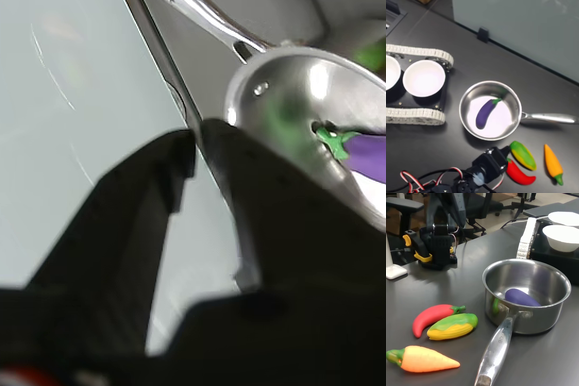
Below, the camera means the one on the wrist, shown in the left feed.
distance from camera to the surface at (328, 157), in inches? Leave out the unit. 16.0
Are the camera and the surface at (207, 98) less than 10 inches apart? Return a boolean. False
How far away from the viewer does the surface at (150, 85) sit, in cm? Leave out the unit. 58.2
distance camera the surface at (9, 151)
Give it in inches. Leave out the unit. 20.5
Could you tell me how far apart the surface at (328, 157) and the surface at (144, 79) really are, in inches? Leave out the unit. 10.9
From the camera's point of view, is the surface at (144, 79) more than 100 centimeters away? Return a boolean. False
